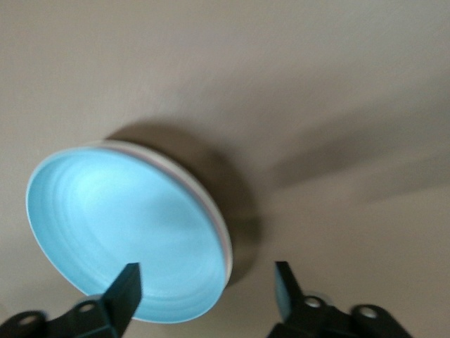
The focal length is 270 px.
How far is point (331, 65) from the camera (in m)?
0.172
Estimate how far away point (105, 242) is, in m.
0.271
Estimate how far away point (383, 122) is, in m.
0.176
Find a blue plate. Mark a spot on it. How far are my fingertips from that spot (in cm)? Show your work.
Where the fingertips would meet: at (208, 269), depth ≈ 16.4 cm
Blue plate: at (107, 209), depth ≈ 25.1 cm
Ahead = object depth - fingertip depth = 25.1 - 16.4 = 8.7 cm
Right of the fingertips ≈ -10.0 cm
Down from the fingertips ≈ -2.3 cm
Total distance = sqrt(ahead^2 + right^2 + down^2) = sqrt(8.7^2 + (-10.0)^2 + (-2.3)^2) = 13.5 cm
